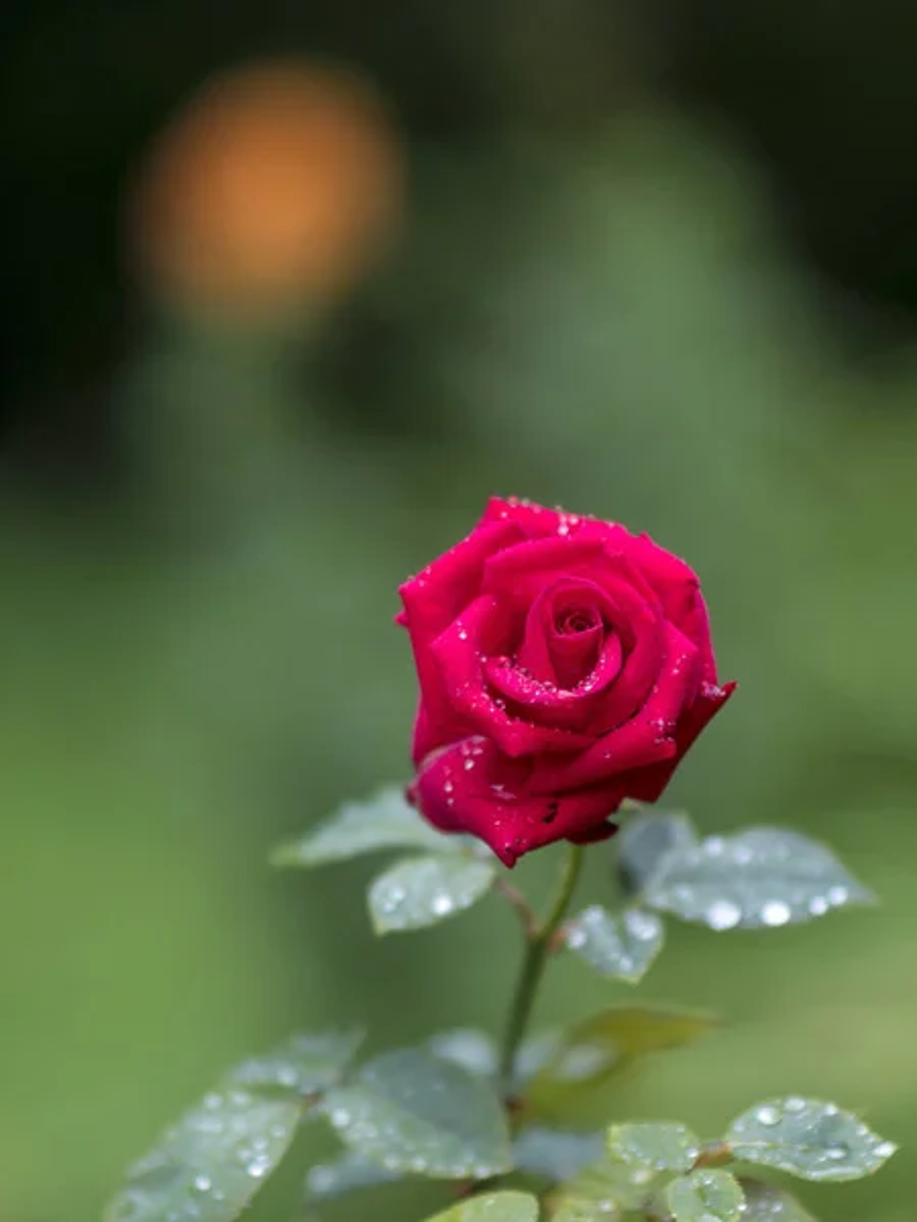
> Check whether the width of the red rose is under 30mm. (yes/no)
No
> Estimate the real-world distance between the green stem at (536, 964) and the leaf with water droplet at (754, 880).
53mm
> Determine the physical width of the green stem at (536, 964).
4mm
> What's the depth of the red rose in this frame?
459mm
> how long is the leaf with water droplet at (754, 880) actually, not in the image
50mm
